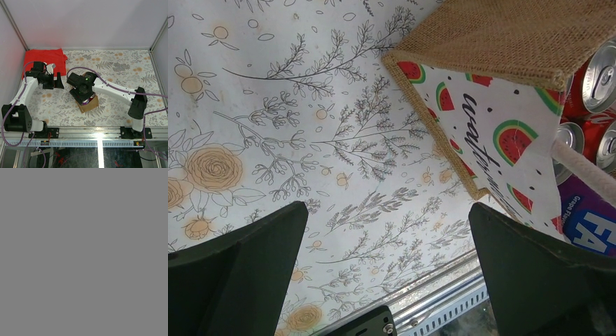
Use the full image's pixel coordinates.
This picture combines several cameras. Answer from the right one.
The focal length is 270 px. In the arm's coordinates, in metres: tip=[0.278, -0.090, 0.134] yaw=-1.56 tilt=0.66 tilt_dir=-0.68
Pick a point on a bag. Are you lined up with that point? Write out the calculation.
Bag: at (504, 36)
Spot straight below the gripper: (329, 147)
Gap right in the picture ≈ 0.097 m
Gap up in the picture ≈ 0.090 m
Picture right, in the arm's axes = (cos(yaw), sin(yaw)) = (cos(-1.56), sin(-1.56)) = (0.011, -1.000)
Picture up, in the arm's axes = (-sin(yaw), cos(yaw)) = (1.000, 0.011)
Move = gap right × picture right + gap up × picture up = 0.097 × (0.011, -1.000) + 0.090 × (1.000, 0.011) = (0.091, -0.096) m
Goal = tip + move = (0.278, -0.090) + (0.091, -0.096) = (0.369, -0.186) m
Length of the move = √(0.091² + (-0.096)²) = 0.132 m
Lined up (within 0.02 m)? 0.132 ≥ 0.02, so no
